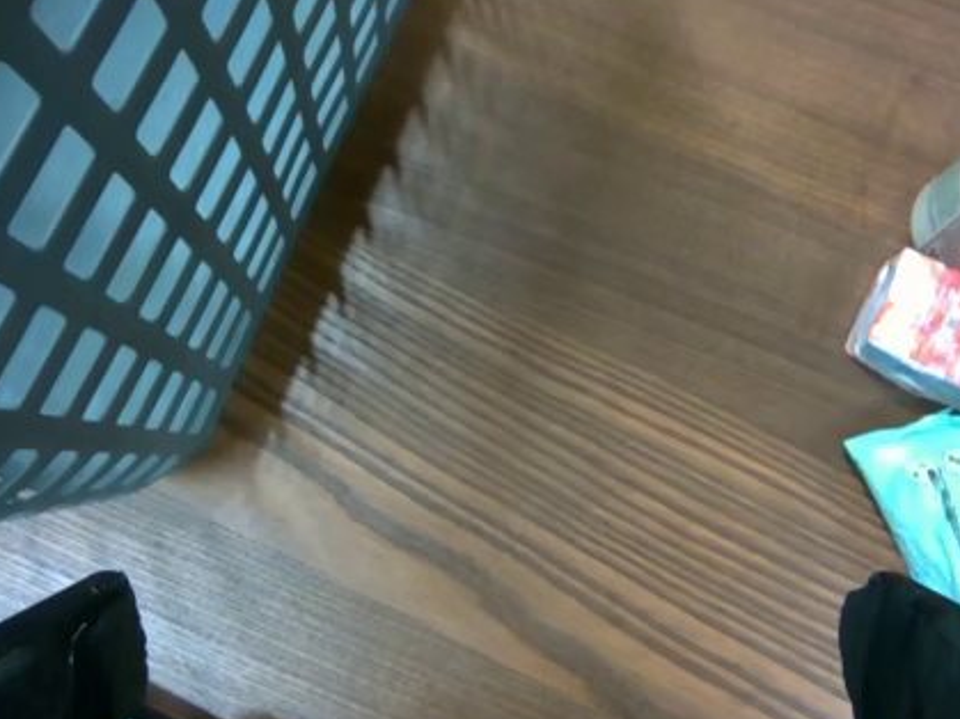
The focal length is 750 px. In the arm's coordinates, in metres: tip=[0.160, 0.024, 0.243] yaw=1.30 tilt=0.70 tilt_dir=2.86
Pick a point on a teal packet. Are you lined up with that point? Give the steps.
Teal packet: pixel (951, 465)
Where the gripper would land, going straight down: (495, 555)
Offset right in the picture ≈ 0.203 m
Offset up in the picture ≈ 0.041 m
Picture right, in the arm's axes = (cos(yaw), sin(yaw)) = (cos(1.30), sin(1.30)) = (0.267, 0.964)
Picture up, in the arm's axes = (-sin(yaw), cos(yaw)) = (-0.964, 0.267)
Move = offset right * picture right + offset up * picture up = 0.203 * (0.267, 0.964) + 0.041 * (-0.964, 0.267) = (0.015, 0.207) m
Target = tip + move = (0.160, 0.024) + (0.015, 0.207) = (0.175, 0.231) m
Length of the move = sqrt(0.015^2 + 0.207^2) = 0.208 m
Lined up (within 0.02 m)? 0.208 >= 0.02, so no
